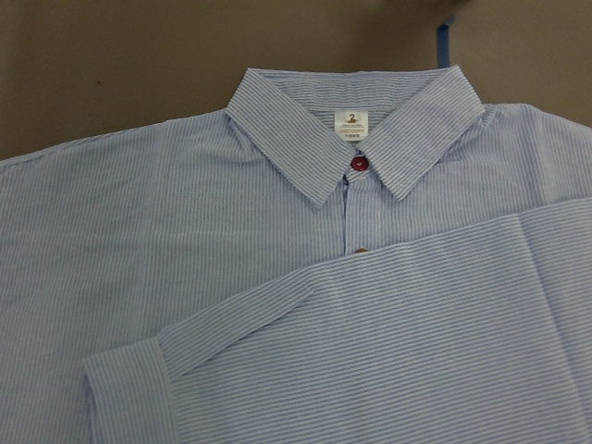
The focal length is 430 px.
As far as I can tell, the surface at <436, 132> is 12.5 inches from the camera.
The depth of the surface at <555, 140> is 12.7 inches.
Measured from the camera, the closer of the surface at <403, 384> and the surface at <379, 44> is the surface at <403, 384>.
Of the surface at <92, 352> and the surface at <25, 112>, the shallower in depth is the surface at <92, 352>.
From the lens, the surface at <250, 405> is about 10.2 inches away.
The distance separating the surface at <403, 384> and the surface at <555, 140> is roughly 8.5 inches.
